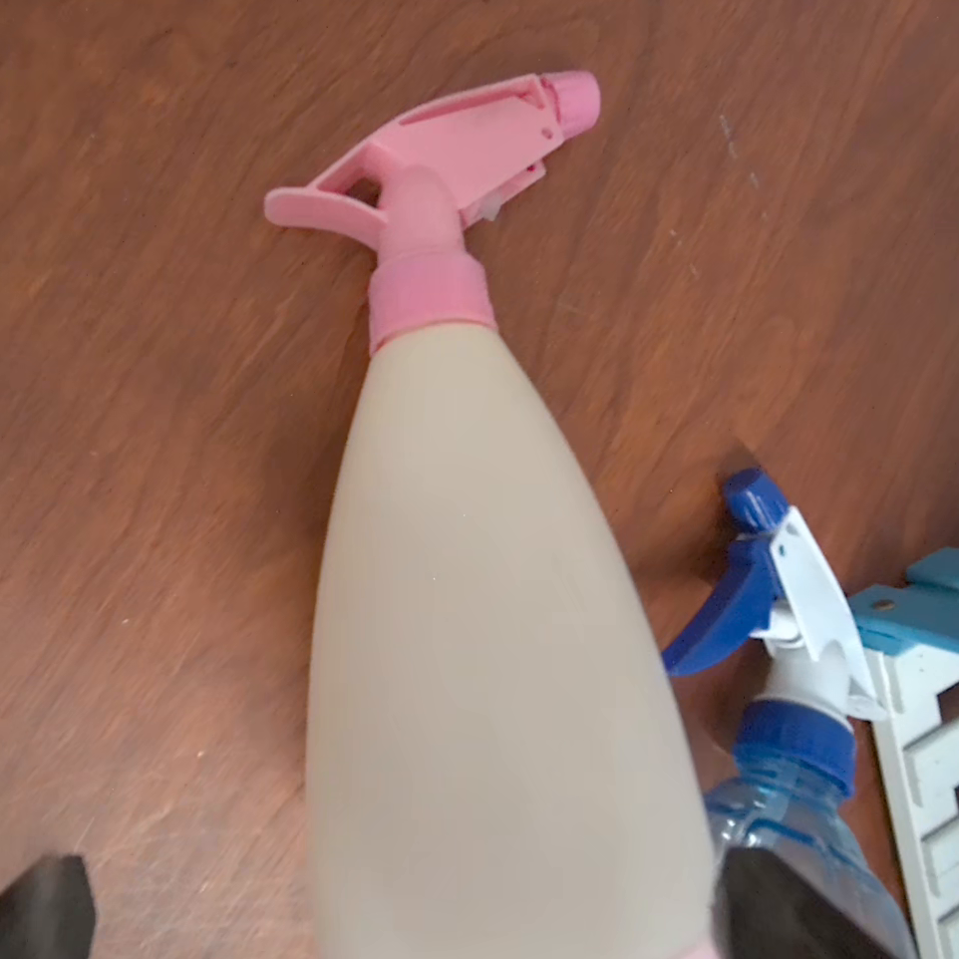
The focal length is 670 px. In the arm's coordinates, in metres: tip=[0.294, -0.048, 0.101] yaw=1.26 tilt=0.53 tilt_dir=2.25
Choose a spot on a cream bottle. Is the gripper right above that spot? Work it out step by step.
Cream bottle: at (502, 707)
Spot straight below the gripper: (376, 811)
Error right in the image ≈ 0.021 m
Error up in the image ≈ 0.015 m
Image right, in the arm's axes = (cos(yaw), sin(yaw)) = (cos(1.26), sin(1.26)) = (0.306, 0.952)
Image up, in the arm's axes = (-sin(yaw), cos(yaw)) = (-0.952, 0.306)
Move = error right · image right + error up · image up = 0.021 · (0.306, 0.952) + 0.015 · (-0.952, 0.306) = (-0.008, 0.025) m
Target = tip + move = (0.294, -0.048) + (-0.008, 0.025) = (0.286, -0.023) m
Distance to move = √((-0.008)² + 0.025²) = 0.026 m
Lined up (within 0.02 m)? 0.026 ≥ 0.02, so no
